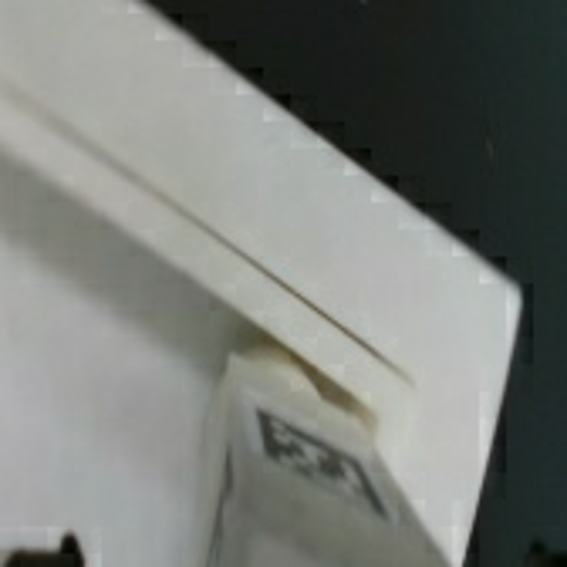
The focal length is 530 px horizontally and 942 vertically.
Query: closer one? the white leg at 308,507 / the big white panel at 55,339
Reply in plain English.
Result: Between the white leg at 308,507 and the big white panel at 55,339, the lens is nearest to the white leg.
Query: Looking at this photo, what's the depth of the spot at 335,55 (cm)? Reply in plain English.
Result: The z-distance from the camera to the spot at 335,55 is 14.8 centimetres.
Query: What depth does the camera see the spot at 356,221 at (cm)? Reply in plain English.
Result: From the viewpoint of this photo, the spot at 356,221 is 12.1 centimetres away.
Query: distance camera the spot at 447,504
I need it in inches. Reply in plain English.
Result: The estimated depth of the spot at 447,504 from the camera is 5.0 inches.
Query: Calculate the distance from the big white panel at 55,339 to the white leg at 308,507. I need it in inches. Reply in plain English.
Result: The distance separating the big white panel at 55,339 and the white leg at 308,507 is roughly 3.7 inches.
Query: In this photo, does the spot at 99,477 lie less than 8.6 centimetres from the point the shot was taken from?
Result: No.
